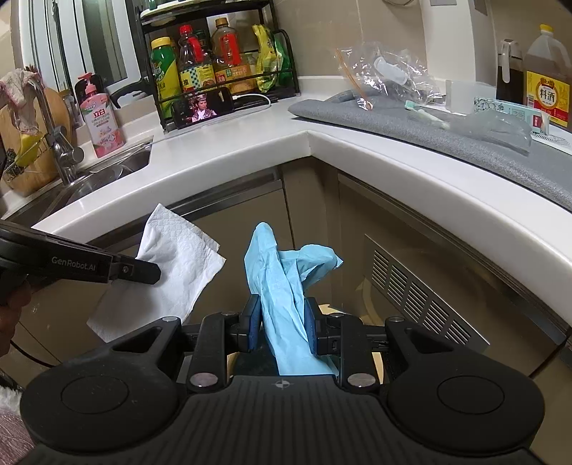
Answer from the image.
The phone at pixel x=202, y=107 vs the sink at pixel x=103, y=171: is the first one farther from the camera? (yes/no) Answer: Yes.
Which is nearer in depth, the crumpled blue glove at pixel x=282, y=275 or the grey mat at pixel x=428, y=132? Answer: crumpled blue glove
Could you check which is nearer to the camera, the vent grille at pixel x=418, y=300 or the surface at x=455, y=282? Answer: surface at x=455, y=282
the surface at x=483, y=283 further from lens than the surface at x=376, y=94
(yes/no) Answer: No.
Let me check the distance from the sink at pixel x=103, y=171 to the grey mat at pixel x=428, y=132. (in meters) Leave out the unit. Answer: 0.662
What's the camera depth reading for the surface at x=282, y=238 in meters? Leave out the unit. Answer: 0.457
